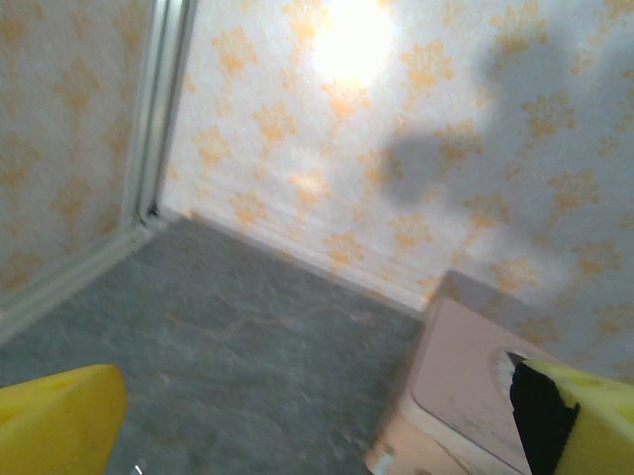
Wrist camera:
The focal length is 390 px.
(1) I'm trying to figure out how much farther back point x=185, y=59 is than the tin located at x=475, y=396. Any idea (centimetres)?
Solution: roughly 18 centimeters
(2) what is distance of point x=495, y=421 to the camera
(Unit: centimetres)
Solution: roughly 29 centimeters
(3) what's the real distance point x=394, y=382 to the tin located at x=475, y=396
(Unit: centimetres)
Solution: roughly 12 centimeters
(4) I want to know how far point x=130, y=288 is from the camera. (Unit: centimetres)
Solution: roughly 39 centimeters
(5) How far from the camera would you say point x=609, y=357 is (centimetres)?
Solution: roughly 52 centimeters
